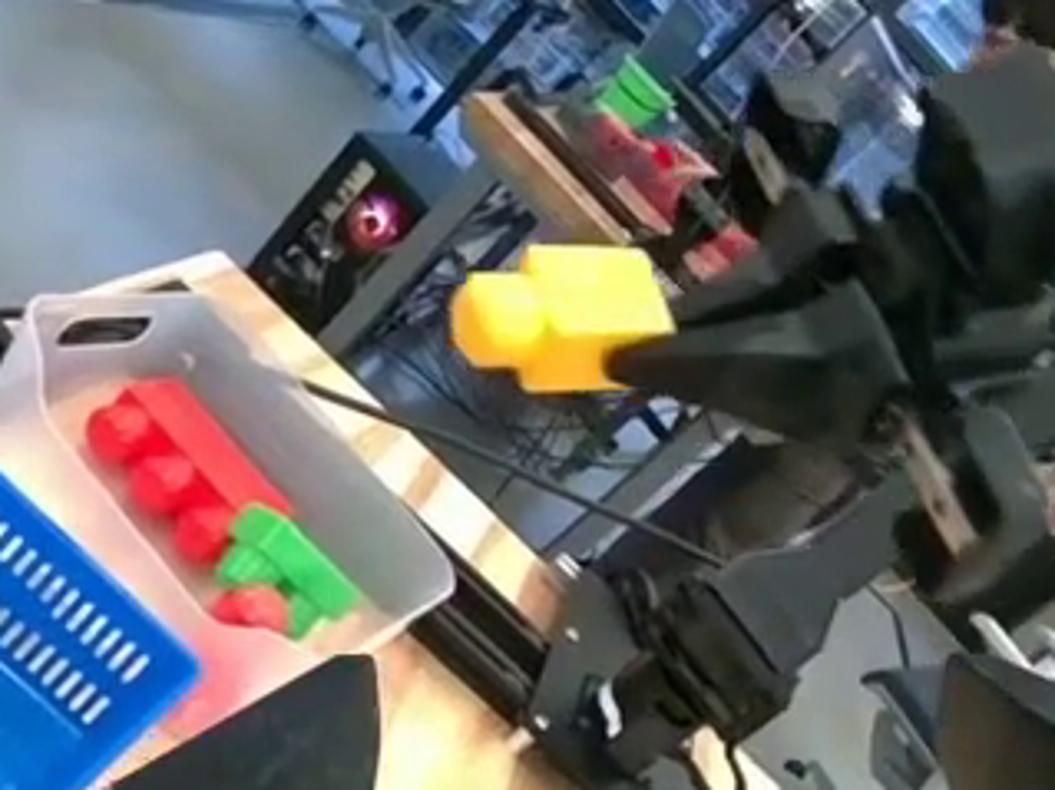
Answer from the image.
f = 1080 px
1. How wide does the yellow brick measure?
Options: 15.7 centimetres | 2.3 centimetres | 4.4 centimetres | 8.3 centimetres
4.4 centimetres
2. What's the depth to the yellow brick?
Options: 31.0 centimetres | 17.6 centimetres
31.0 centimetres
3. What's your best estimate of how long the yellow brick is?
Options: 6.4 centimetres | 10.9 centimetres | 18.4 centimetres
6.4 centimetres
